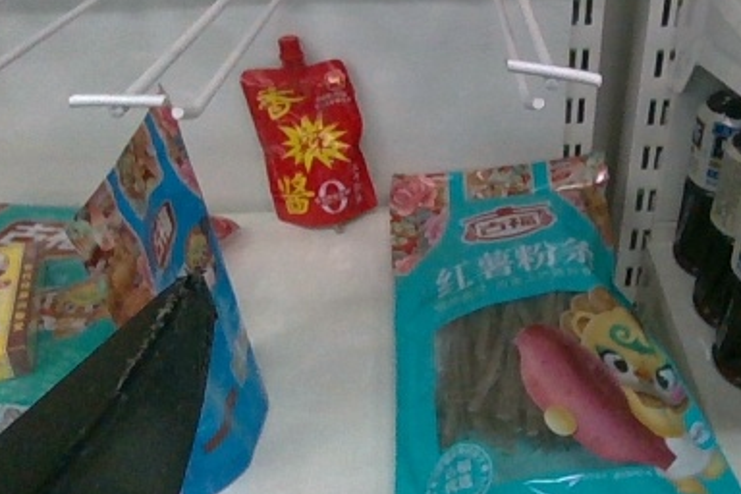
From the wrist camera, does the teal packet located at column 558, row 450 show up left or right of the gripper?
Right
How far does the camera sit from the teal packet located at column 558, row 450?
0.459 metres
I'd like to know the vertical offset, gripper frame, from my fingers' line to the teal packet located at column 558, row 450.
0.324 metres down
